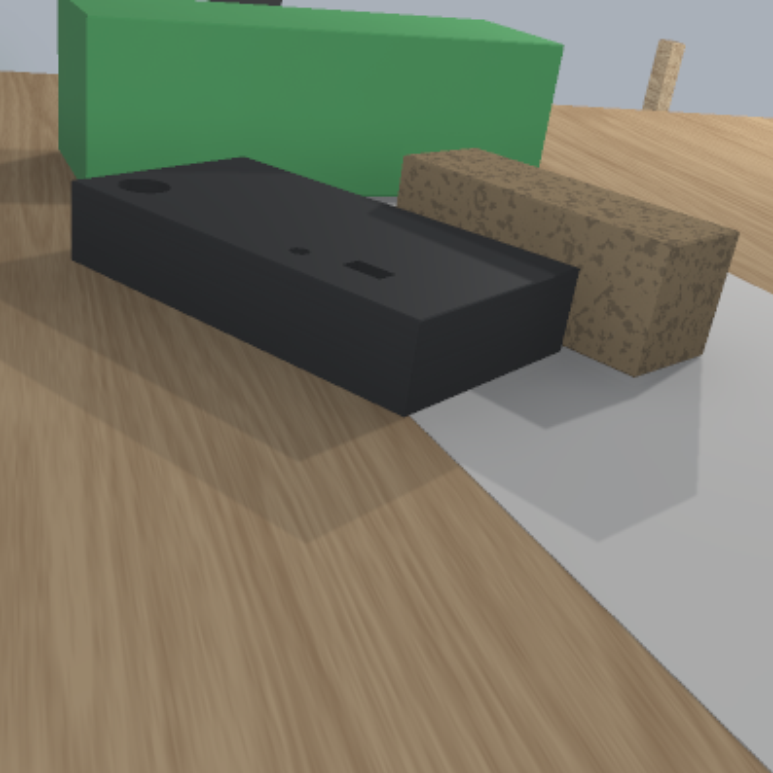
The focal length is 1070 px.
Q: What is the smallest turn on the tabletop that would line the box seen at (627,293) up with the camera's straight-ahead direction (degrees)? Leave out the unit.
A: 48
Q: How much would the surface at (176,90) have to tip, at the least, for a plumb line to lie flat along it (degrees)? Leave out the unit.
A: 0
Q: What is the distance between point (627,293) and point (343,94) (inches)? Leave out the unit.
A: 8
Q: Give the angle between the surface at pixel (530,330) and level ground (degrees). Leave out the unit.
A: 90
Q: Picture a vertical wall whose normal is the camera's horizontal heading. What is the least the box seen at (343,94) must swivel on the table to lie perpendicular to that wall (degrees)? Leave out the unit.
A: 63
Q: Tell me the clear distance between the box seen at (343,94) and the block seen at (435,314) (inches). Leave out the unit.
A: 2
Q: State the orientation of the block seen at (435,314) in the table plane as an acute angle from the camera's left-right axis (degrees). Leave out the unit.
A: 39
